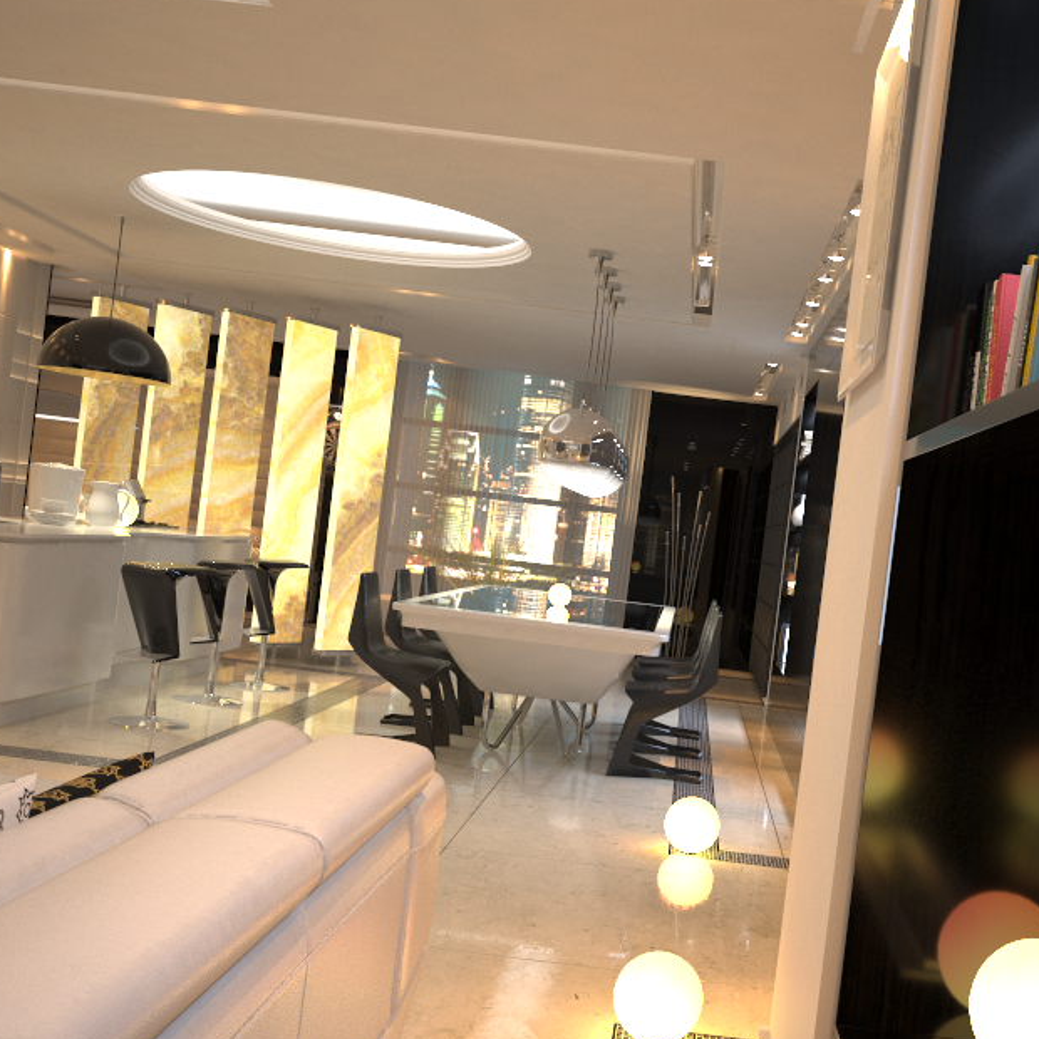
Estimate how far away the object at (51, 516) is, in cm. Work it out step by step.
Opposite edges: (26, 516), (77, 518)
Actual size: about 27.1 cm
Size in the image = sqrt((77 - 26)^2 + (518 - 516)^2) = 51 px
Focal length: about 1490 px
Depth = focal length * actual size / size in the image = 1490 * 27.1 / 51 = 791.7 cm
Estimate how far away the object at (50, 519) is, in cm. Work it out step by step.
Opposite edges: (24, 517), (76, 522)
Actual size: about 27.7 cm
Size in the image = sqrt((76 - 24)^2 + (522 - 517)^2) = 52 px
Depth = focal length * actual size / size in the image = 1490 * 27.7 / 52 = 793.7 cm
